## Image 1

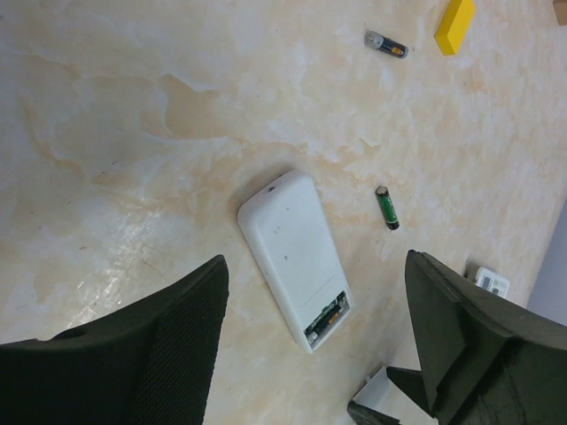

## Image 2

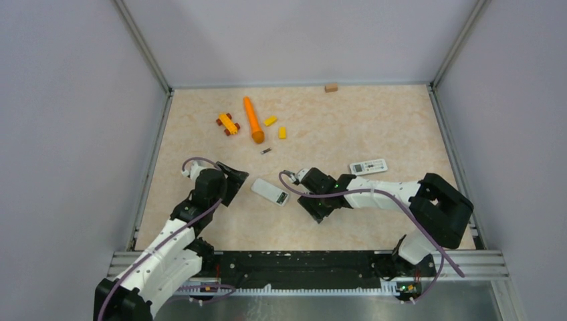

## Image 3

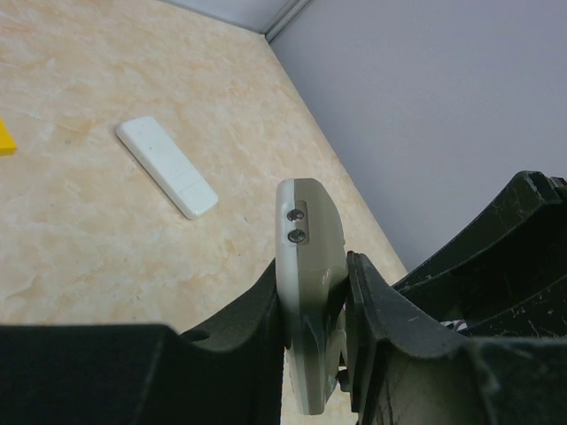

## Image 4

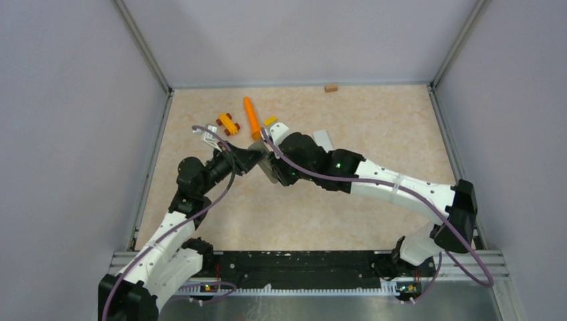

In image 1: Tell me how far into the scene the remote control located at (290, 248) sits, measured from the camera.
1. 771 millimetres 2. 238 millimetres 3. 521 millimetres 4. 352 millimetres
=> 2. 238 millimetres
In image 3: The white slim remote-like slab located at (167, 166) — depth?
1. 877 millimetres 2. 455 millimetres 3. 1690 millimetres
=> 2. 455 millimetres
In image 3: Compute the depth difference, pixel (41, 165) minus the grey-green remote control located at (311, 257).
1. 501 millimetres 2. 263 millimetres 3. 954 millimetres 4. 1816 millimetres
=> 2. 263 millimetres
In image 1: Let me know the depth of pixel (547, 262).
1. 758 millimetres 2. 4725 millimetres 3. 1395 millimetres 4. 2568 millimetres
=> 1. 758 millimetres
